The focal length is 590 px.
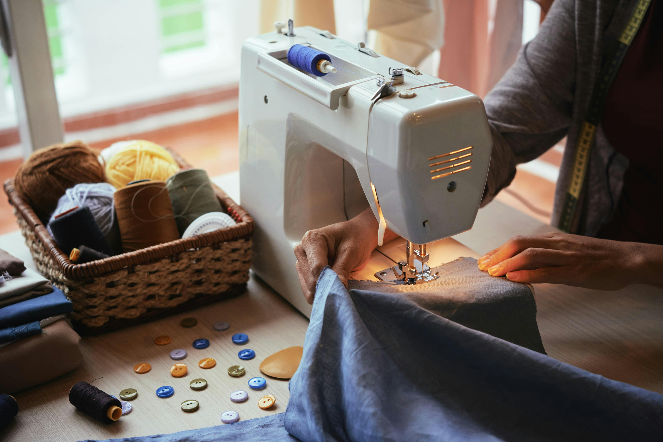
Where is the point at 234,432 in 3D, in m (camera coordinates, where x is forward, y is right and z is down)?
(0.79, -0.13, 0.28)

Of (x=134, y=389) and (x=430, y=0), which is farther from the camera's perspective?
(x=430, y=0)

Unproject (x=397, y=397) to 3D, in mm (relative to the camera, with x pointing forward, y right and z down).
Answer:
(709, 79, 213)

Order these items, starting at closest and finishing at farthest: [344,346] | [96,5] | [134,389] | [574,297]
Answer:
1. [344,346]
2. [134,389]
3. [574,297]
4. [96,5]

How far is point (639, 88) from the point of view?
46.4 inches

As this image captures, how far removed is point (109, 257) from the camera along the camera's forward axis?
1.00 meters

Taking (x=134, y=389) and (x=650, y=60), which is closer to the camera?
(x=134, y=389)

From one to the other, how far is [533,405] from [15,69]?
1.47m

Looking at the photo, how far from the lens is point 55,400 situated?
34.2 inches

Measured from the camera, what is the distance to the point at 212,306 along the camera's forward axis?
1097mm

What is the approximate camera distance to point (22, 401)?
0.87 m

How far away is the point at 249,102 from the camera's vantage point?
1.06 m

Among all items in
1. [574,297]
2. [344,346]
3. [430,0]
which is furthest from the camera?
[430,0]

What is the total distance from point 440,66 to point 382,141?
1237mm

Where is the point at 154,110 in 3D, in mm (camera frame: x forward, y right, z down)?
(3297, -989, -622)

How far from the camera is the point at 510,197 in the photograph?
3199 millimetres

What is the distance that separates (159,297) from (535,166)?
8.66 ft

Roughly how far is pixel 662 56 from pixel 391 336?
849mm

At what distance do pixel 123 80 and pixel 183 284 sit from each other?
2481 mm

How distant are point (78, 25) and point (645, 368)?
2.97 meters

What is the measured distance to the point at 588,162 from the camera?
132 centimetres

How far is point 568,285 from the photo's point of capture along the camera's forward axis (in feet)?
3.28

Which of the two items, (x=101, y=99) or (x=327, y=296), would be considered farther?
(x=101, y=99)
